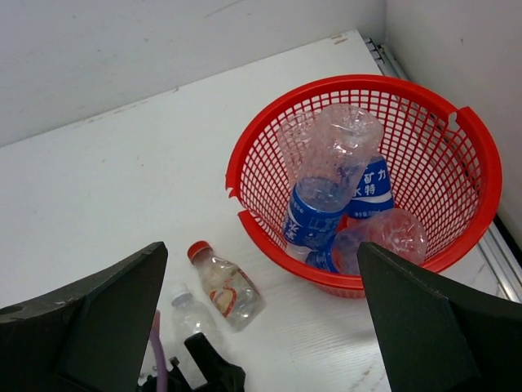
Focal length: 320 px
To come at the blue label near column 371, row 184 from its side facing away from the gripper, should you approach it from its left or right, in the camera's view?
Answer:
Right
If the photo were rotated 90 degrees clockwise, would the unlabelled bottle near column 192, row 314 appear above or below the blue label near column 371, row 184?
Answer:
Above
